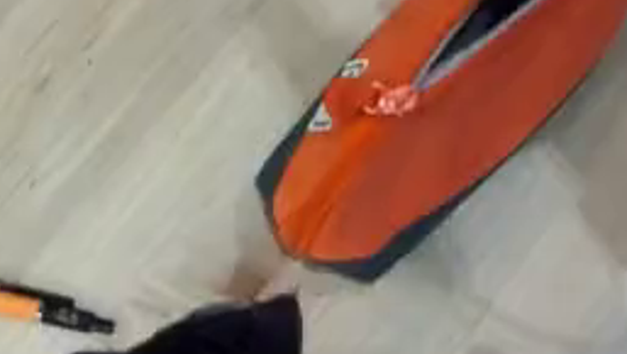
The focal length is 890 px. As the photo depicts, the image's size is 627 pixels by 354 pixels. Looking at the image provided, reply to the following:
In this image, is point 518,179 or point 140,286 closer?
point 140,286

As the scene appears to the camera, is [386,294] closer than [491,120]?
No

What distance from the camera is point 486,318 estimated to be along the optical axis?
1.386 ft

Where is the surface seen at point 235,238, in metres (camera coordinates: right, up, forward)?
(-0.037, -0.029, 0.421)

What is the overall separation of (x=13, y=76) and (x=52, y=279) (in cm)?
10.2

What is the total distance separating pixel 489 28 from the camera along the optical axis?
360 millimetres

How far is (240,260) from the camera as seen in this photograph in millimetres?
418

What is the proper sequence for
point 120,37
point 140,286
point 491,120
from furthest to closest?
point 120,37 → point 140,286 → point 491,120

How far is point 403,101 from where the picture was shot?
1.118 feet

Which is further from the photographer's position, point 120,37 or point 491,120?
point 120,37

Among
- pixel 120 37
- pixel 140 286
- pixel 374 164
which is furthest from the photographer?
pixel 120 37

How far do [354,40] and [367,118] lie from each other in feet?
0.39

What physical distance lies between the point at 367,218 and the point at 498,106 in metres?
0.07

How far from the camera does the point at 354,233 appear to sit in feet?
1.24

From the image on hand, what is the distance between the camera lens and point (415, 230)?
418 millimetres

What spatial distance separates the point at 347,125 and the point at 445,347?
0.417 ft

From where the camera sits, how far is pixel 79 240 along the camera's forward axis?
1.355ft

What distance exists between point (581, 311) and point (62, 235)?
251 mm

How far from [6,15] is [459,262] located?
0.25 meters

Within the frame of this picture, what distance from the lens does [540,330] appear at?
423 mm

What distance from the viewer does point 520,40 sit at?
1.190ft

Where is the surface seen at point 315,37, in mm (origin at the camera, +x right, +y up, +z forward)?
(1, 69, 455)

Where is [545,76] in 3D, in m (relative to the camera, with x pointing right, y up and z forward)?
(0.100, 0.043, 0.388)
